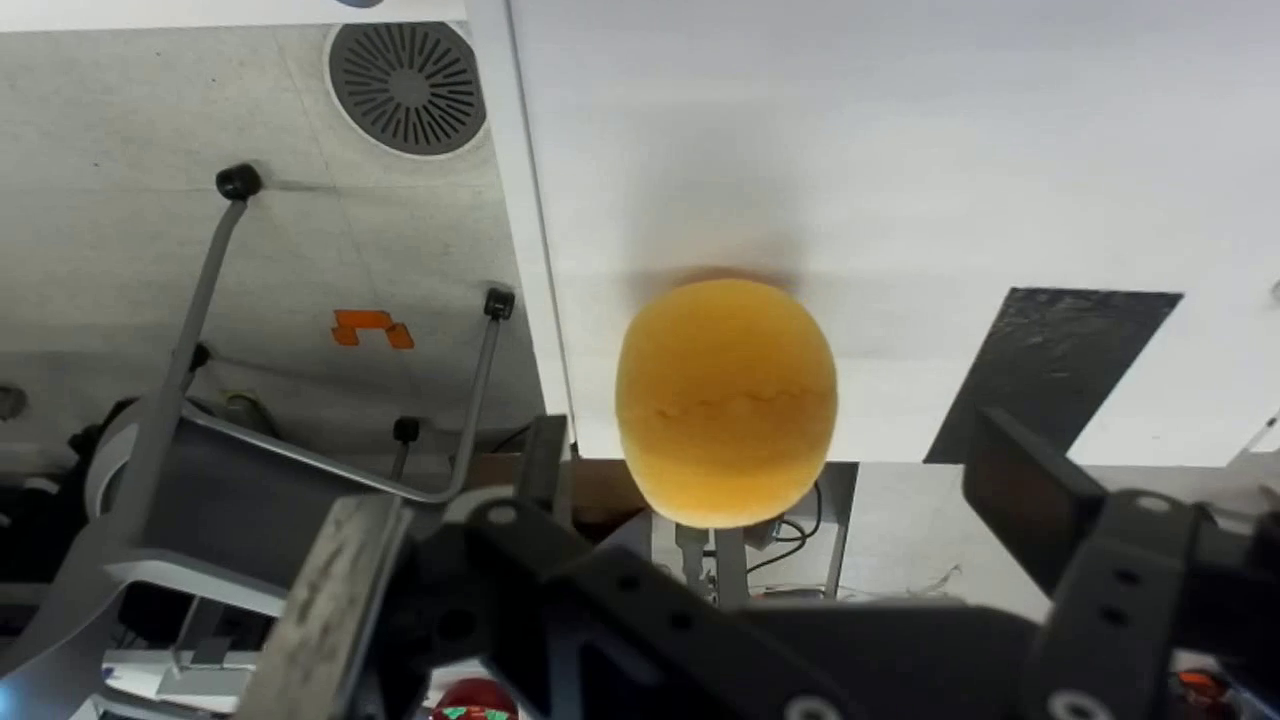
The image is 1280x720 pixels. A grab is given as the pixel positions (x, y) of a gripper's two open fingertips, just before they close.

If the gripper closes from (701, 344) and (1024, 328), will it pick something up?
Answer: No

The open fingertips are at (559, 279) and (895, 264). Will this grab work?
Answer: No

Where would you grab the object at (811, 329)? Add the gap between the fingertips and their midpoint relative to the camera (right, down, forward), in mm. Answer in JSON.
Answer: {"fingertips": [[581, 392], [875, 388]], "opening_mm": 81, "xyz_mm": [24, 8, 204]}

